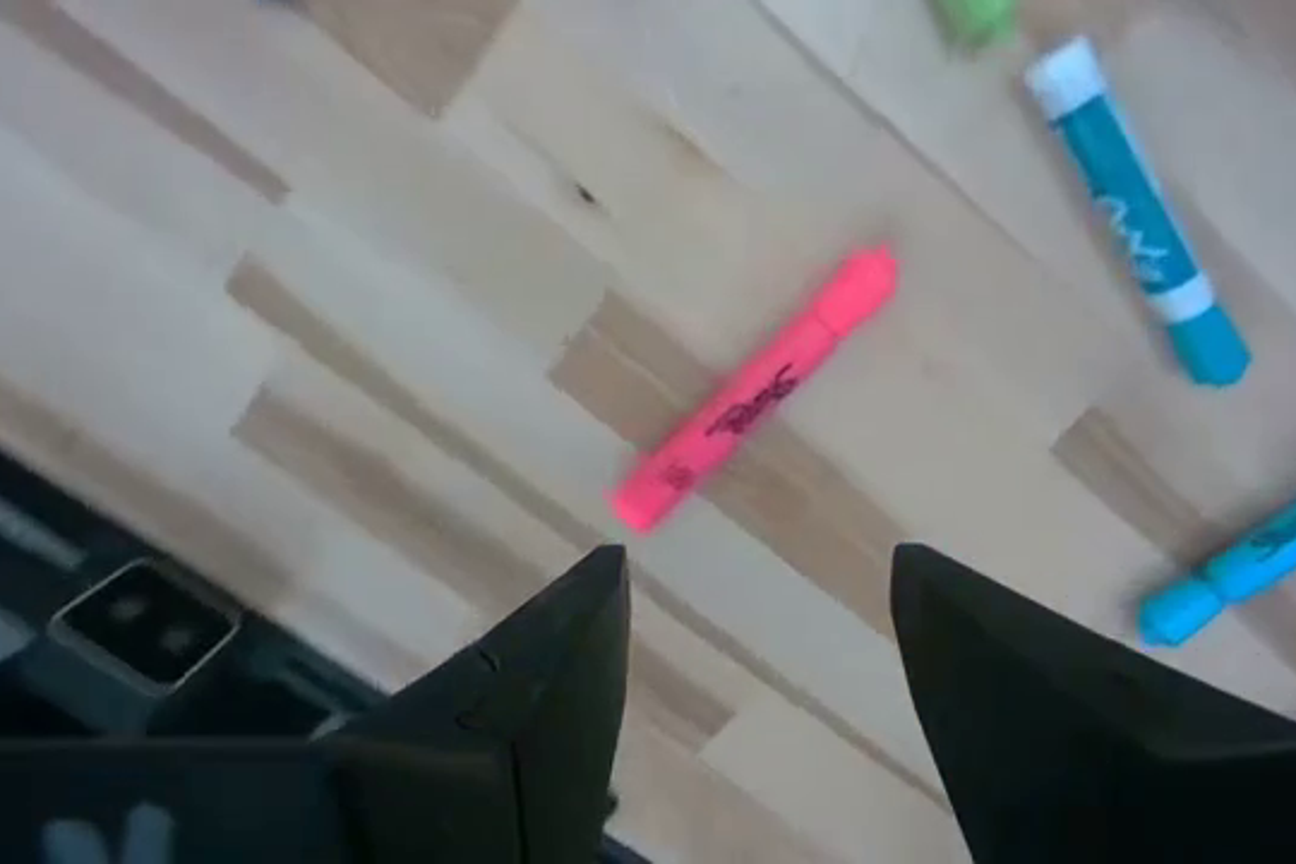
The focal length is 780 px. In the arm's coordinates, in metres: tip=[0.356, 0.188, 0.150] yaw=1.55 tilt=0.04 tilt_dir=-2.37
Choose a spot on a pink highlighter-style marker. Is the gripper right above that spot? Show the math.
Pink highlighter-style marker: pixel (754, 392)
Spot straight below the gripper: (735, 340)
Error right in the image ≈ 0.006 m
Error up in the image ≈ -0.014 m
Image right, in the arm's axes = (cos(yaw), sin(yaw)) = (cos(1.55), sin(1.55)) = (0.021, 1.000)
Image up, in the arm's axes = (-sin(yaw), cos(yaw)) = (-1.000, 0.021)
Move = error right × image right + error up × image up = 0.006 × (0.021, 1.000) + (-0.014) × (-1.000, 0.021) = (0.014, 0.006) m
Target = tip + move = (0.356, 0.188) + (0.014, 0.006) = (0.370, 0.194) m
Distance to move = √(0.014² + 0.006²) = 0.015 m
Lined up (within 0.02 m)? 0.015 < 0.02, so yes
